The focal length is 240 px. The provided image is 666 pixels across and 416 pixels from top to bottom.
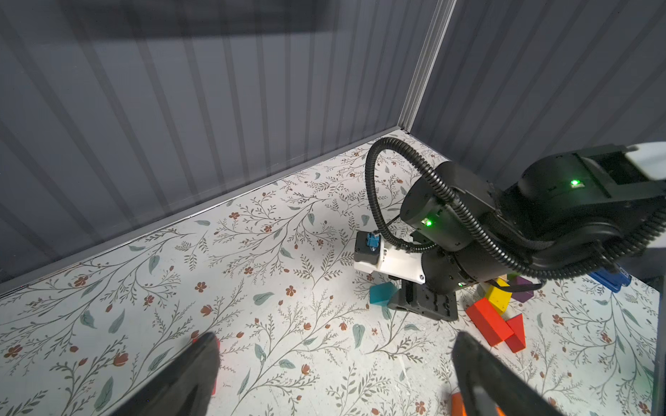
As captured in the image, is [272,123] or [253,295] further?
[272,123]

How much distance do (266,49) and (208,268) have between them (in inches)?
14.67

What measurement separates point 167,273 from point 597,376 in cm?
70.0

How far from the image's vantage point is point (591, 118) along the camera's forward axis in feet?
1.705

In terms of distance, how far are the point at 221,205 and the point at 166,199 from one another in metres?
0.099

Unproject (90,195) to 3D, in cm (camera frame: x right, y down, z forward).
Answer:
(-38.5, -1.9, 38.2)

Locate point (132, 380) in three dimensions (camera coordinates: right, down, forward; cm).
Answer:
(-25.0, 20.1, 29.9)

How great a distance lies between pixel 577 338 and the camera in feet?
1.337

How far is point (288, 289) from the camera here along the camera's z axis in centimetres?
40.3

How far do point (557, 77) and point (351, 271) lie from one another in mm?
618

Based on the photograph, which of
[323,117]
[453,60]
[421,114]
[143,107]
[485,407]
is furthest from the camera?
[421,114]

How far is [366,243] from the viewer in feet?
0.987

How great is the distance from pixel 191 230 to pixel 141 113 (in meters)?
0.196

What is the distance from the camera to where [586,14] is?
0.472 metres

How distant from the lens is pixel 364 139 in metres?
0.756

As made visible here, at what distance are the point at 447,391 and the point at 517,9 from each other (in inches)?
29.43

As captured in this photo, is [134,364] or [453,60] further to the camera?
[453,60]

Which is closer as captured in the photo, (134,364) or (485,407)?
(485,407)

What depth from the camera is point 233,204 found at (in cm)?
50.8

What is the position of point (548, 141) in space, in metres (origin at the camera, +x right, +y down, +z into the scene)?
(0.536, -0.155, 0.591)

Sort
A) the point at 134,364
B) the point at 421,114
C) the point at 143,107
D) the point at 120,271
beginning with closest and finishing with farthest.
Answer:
the point at 134,364 → the point at 143,107 → the point at 120,271 → the point at 421,114

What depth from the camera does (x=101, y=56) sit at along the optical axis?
303 mm

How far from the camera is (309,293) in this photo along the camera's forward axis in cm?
40.1
